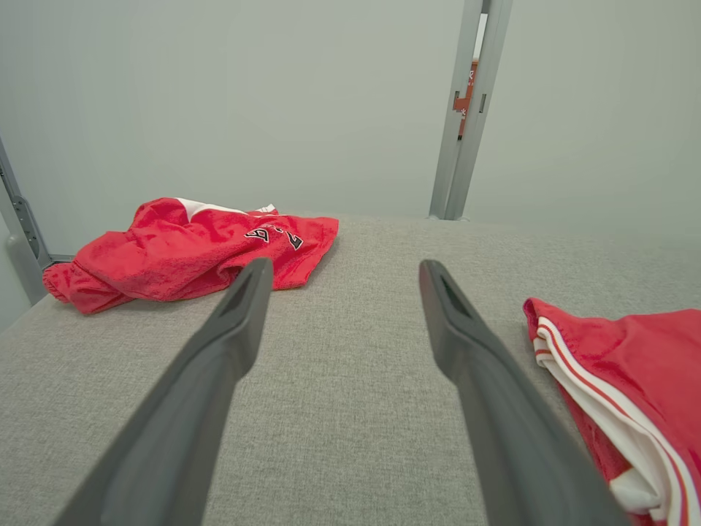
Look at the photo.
Q: Check whether the point at x=536, y=336 lies at a greater depth than the point at x=629, y=431.
A: yes
Q: Estimate the distance from the camera to the point at x=480, y=90. Roughly is fine. Reply in plain English.
A: 0.68 metres from the camera.
Q: How much more depth does the point at x=567, y=291 have than the point at x=681, y=329? Roughly is fine. Reply in plain English.
A: I'd say 0.08 metres.
Q: Distance of the point at x=653, y=172 from camera < 0.3 metres?
A: no
Q: Guess how far the point at x=141, y=127 is from the lens. Roughly is fine. Reply in plain English.
A: I'd say 0.71 metres.
Q: Between the point at x=536, y=336 and the point at x=480, y=90, how far is it? Roughly is fine. Reply in plain English.
A: About 0.58 metres.
Q: The point at x=653, y=172 from the point at x=141, y=127, distance? Roughly is fine. Reply in plain English.
A: It's about 1.08 metres.
